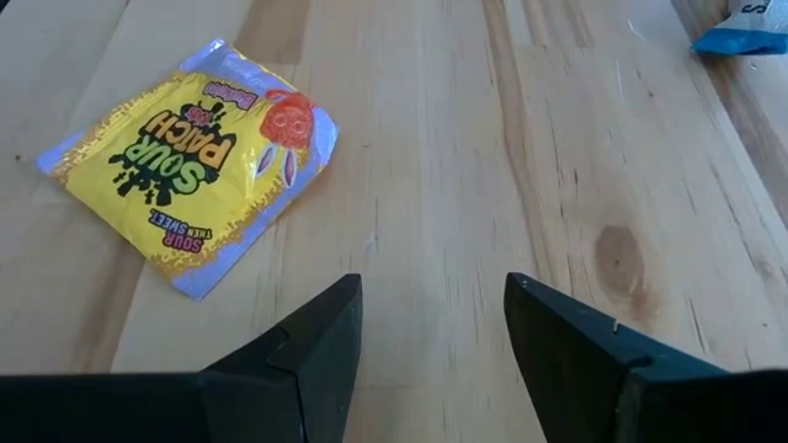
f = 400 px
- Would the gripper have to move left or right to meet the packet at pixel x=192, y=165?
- left
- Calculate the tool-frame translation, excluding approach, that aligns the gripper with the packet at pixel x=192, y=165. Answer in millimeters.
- 76 millimeters to the left, then 28 millimeters up
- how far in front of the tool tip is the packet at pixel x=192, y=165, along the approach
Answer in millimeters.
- roughly 28 millimeters
